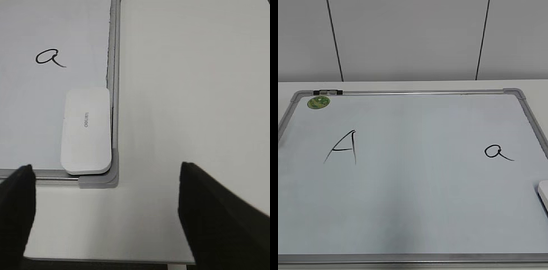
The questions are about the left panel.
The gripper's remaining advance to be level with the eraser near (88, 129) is 214 millimetres.
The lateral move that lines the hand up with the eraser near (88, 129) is 19 millimetres left.
